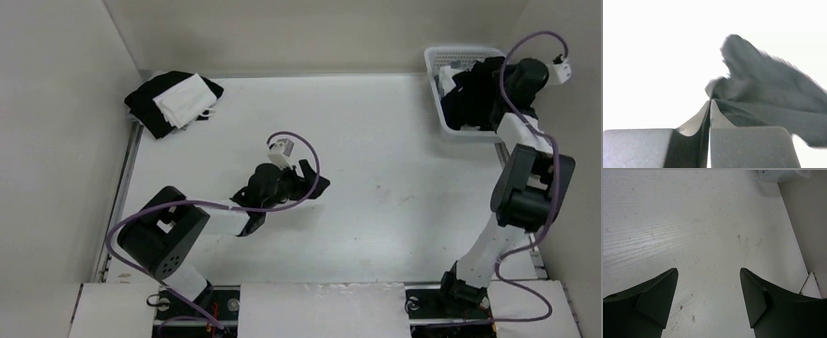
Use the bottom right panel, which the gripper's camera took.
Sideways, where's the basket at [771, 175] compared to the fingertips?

From here, 190 millimetres right.

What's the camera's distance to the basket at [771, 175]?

Approximately 425 millimetres.

